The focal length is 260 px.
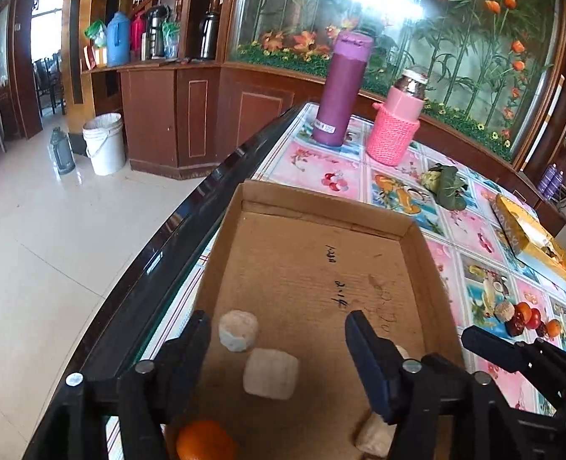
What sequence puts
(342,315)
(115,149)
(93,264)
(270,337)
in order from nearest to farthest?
(270,337) < (342,315) < (93,264) < (115,149)

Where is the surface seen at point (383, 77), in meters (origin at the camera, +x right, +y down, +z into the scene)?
(0.518, -0.795, 1.092)

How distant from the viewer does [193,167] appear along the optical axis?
1523 millimetres

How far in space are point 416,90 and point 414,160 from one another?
180 millimetres

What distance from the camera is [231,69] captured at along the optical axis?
1152 mm

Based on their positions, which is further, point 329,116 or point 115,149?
point 115,149

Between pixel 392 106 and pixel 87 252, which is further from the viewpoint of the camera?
pixel 87 252

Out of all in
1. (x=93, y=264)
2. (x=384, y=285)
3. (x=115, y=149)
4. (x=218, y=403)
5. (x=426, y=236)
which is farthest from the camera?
(x=115, y=149)

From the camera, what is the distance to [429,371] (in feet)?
0.22

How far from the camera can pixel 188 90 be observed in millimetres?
1166

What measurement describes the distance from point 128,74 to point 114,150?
55.4cm

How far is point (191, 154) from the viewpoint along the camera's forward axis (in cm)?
146.1

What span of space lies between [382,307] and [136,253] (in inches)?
46.53

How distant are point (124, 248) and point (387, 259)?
4.006ft

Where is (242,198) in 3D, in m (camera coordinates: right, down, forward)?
(-0.043, -0.033, 0.271)

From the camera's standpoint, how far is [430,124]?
1.08 metres

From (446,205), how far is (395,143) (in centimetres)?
14.2

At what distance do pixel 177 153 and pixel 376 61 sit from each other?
1221mm

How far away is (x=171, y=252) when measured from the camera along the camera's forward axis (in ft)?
0.74

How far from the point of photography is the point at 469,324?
224mm

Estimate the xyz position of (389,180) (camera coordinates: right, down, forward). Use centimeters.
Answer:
(18.2, -8.7, 41.3)

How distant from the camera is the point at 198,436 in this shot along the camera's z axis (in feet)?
0.33
